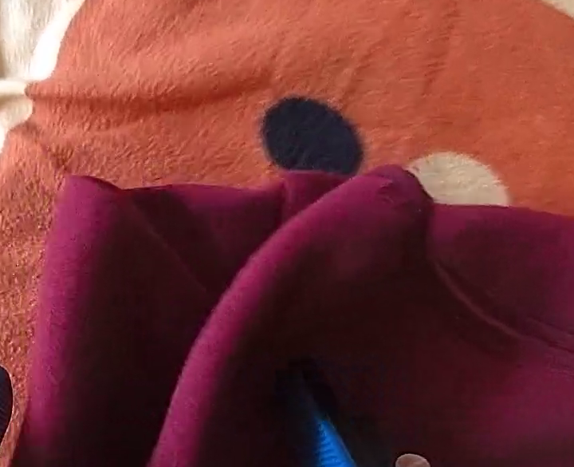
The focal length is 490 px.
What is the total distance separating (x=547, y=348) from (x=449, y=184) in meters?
0.057

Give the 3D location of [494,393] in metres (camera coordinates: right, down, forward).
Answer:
(0.059, 0.041, 0.120)

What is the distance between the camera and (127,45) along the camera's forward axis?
0.560 feet

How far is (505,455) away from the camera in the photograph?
113 mm

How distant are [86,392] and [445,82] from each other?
0.139 meters

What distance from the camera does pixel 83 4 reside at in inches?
7.22

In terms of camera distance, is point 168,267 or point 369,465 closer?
point 369,465

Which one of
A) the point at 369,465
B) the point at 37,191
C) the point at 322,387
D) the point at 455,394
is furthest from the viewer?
the point at 37,191

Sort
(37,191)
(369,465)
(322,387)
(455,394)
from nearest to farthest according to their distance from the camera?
(369,465)
(322,387)
(455,394)
(37,191)

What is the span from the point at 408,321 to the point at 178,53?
117 mm

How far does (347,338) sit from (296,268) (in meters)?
0.026

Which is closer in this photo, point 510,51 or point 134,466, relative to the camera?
point 134,466

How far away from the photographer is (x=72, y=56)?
0.177m

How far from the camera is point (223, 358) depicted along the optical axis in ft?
0.314

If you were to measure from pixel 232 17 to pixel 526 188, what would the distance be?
0.381 ft

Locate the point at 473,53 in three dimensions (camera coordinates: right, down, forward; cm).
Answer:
(6.7, -5.9, 15.1)

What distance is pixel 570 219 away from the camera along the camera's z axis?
0.431ft

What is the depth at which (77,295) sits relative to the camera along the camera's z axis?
10.6 centimetres

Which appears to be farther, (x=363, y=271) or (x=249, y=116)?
(x=249, y=116)

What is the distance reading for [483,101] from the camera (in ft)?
0.485

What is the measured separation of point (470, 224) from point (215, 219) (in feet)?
0.242

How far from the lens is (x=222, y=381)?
0.095 metres

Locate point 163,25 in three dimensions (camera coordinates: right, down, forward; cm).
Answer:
(-4.3, -7.9, 17.0)
